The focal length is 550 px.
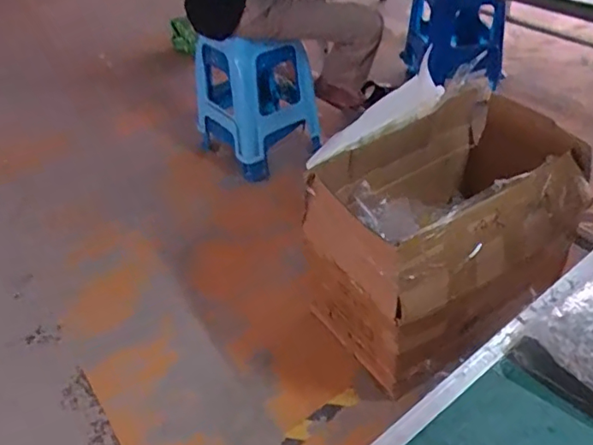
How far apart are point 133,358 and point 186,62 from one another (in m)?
1.54

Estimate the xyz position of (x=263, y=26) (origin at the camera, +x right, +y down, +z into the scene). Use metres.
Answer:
(-0.110, -0.651, 1.824)

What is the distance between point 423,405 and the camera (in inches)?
20.38

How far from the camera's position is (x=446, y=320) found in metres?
1.22

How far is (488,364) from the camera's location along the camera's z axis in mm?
543

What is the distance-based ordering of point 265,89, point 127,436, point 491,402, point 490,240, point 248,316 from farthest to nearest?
point 265,89 > point 248,316 > point 127,436 > point 490,240 > point 491,402

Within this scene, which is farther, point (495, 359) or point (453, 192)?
point (453, 192)

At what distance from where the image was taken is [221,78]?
83.32 inches

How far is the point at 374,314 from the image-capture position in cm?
122.9

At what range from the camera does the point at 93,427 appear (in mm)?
1375

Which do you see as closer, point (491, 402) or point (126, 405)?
point (491, 402)

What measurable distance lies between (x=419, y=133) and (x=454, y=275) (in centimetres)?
49.7

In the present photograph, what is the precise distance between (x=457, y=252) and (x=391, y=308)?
181 mm

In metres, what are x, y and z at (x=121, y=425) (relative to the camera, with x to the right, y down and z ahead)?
(-0.429, 0.500, 1.364)

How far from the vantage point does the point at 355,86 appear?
2.11 m

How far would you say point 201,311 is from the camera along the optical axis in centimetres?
157.3

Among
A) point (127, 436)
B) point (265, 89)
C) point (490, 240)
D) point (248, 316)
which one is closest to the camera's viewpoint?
point (490, 240)

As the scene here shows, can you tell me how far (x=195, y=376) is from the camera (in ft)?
4.69

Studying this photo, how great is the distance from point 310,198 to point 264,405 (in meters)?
0.52

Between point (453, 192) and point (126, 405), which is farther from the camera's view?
point (453, 192)

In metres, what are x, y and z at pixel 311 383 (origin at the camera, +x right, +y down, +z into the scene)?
(0.039, 0.405, 1.378)

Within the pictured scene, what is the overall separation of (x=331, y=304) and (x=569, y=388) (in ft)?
3.09

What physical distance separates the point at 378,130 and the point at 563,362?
96.0 centimetres
